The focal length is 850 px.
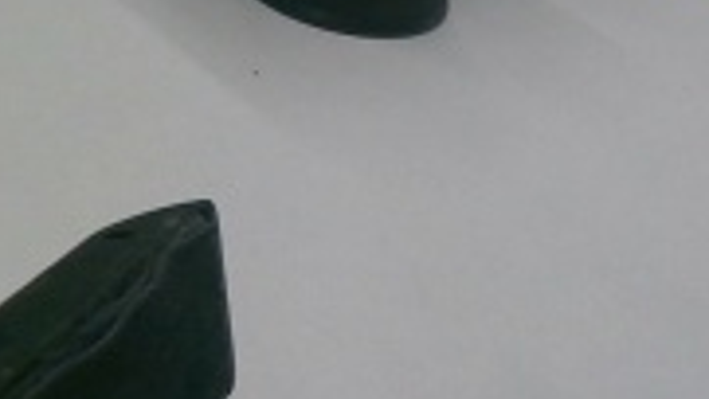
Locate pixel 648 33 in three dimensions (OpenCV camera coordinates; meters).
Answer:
(0.136, -0.078, 0.377)

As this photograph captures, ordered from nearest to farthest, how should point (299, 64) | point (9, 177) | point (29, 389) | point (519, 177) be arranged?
point (29, 389) → point (9, 177) → point (519, 177) → point (299, 64)

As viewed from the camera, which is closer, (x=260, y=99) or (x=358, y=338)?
(x=358, y=338)

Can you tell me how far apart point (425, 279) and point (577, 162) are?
0.284 ft

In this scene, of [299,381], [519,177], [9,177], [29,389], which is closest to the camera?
[29,389]

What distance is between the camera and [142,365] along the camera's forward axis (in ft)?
0.25

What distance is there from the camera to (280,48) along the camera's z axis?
11.55 inches

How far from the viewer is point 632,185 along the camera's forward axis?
0.27m

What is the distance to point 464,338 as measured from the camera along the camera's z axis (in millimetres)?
203

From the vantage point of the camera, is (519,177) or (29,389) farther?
(519,177)

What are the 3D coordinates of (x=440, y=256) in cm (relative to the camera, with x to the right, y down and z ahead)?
(2.3, 1.5, 22.6)

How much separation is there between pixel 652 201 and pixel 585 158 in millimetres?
27

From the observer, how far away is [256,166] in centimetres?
24.1

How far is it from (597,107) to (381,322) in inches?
5.86

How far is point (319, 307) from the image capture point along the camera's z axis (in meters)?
0.20

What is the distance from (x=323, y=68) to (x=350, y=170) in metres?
0.06

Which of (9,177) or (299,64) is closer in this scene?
(9,177)

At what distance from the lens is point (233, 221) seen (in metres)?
0.22

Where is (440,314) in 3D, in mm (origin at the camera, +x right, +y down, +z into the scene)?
(21, 28, 208)

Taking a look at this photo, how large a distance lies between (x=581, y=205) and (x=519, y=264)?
0.04 meters

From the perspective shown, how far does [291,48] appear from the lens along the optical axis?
295 millimetres

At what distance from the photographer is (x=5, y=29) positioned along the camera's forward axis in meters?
0.27

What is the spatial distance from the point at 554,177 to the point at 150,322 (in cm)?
20.5
